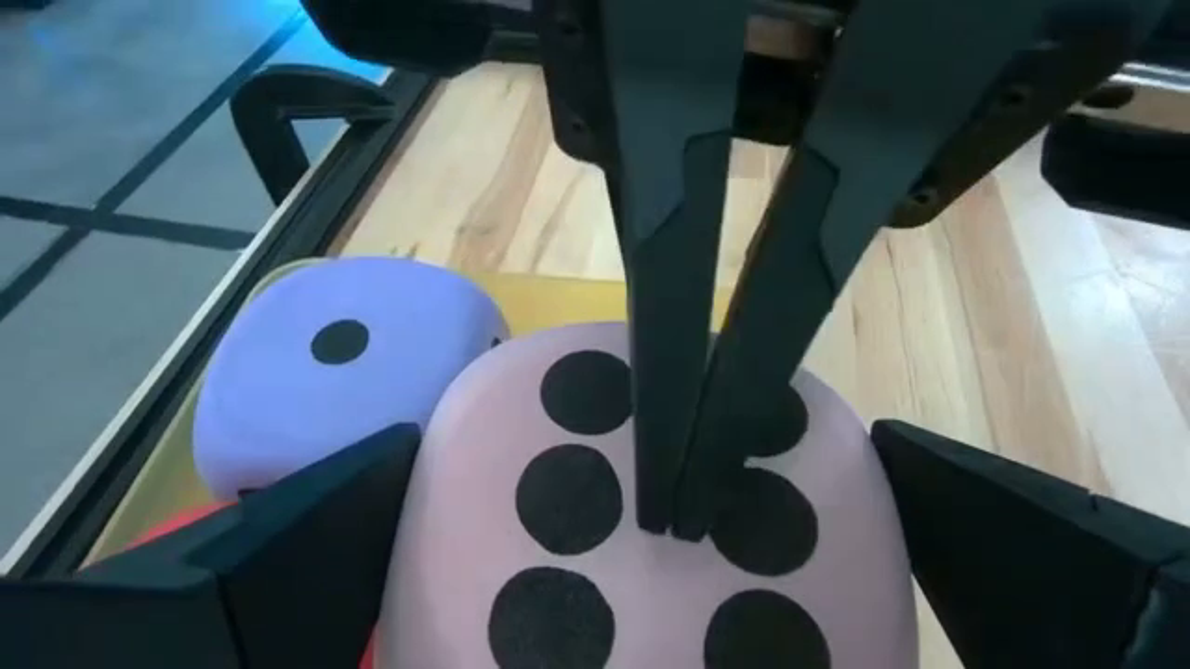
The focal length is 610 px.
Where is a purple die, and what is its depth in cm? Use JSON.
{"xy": [337, 374], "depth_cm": 17.1}
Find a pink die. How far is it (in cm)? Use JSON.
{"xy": [456, 467], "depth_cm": 9.4}
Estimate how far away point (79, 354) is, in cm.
136.3
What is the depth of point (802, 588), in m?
0.09
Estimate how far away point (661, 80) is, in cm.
7.9
